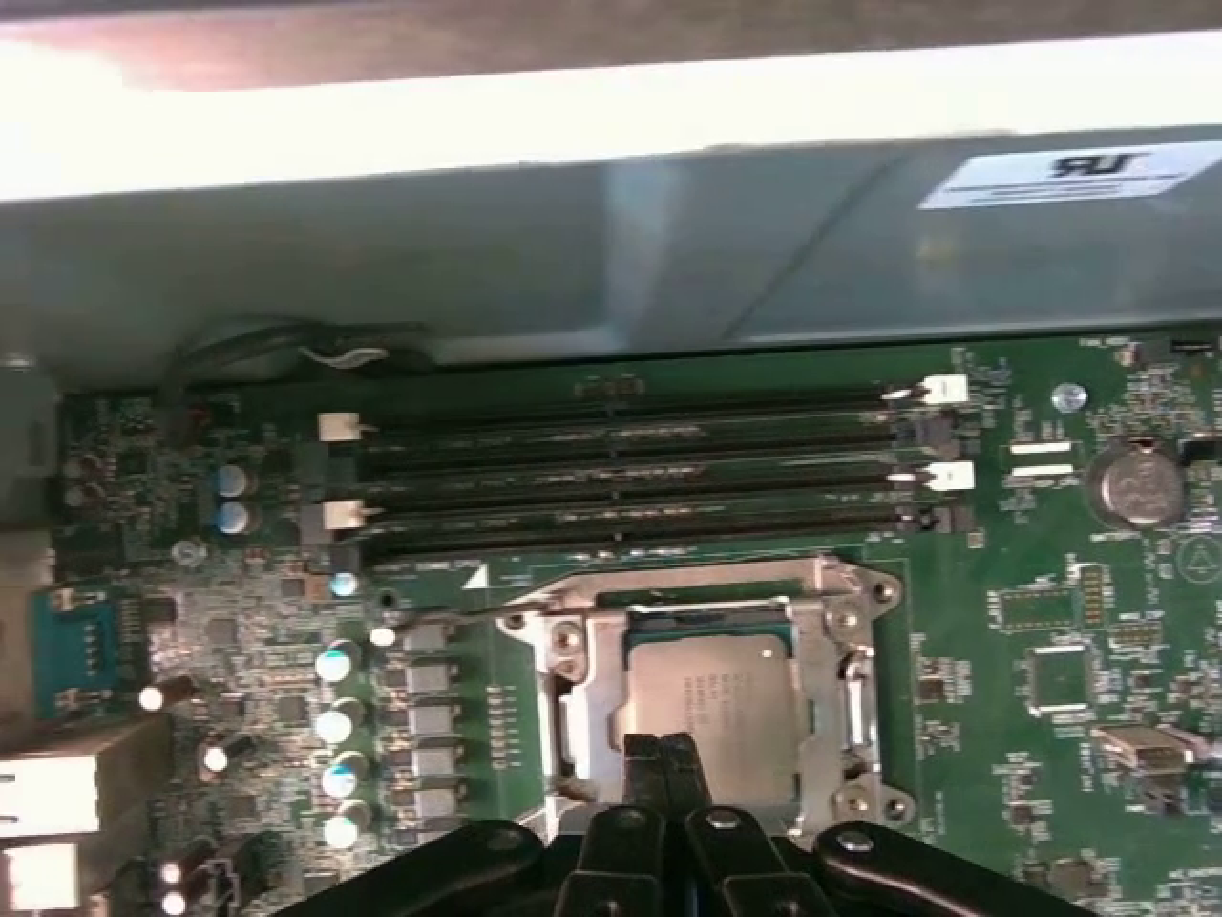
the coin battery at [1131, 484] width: 0.9 in
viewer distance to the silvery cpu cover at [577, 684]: 7.3 in
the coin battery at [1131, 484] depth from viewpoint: 7.4 in
